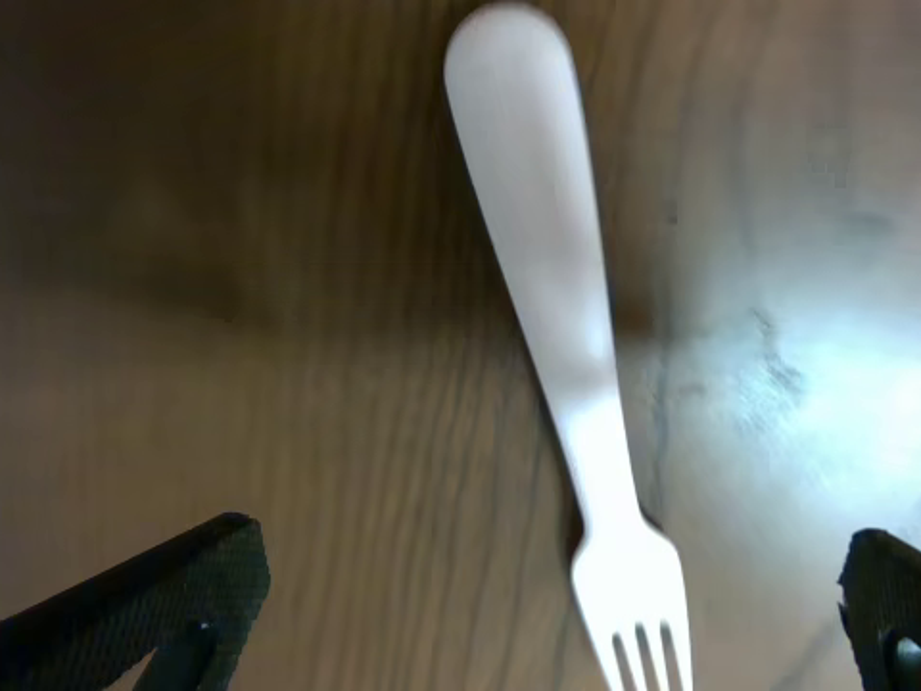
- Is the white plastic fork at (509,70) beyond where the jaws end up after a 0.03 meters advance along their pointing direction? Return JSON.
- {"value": true}
